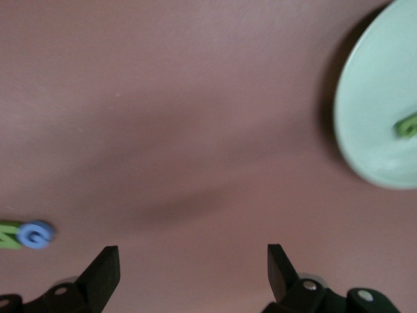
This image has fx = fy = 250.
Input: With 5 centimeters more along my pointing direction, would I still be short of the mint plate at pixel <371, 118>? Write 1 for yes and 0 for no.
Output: 1
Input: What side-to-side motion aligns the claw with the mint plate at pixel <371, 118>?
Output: Best guess: 18.4 centimeters right.
